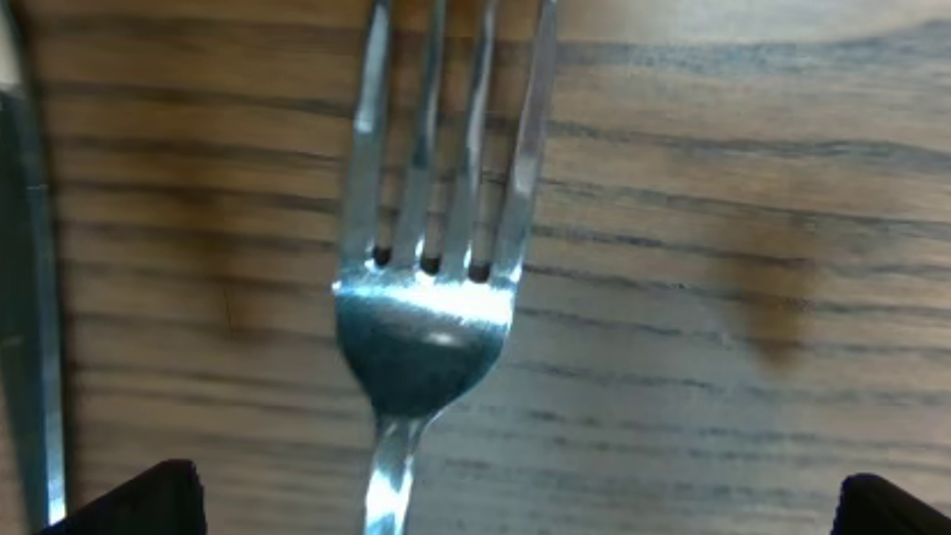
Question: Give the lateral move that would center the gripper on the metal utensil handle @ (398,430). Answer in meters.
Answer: left by 0.018 meters

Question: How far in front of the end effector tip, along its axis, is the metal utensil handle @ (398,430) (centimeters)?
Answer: 1.9 centimeters

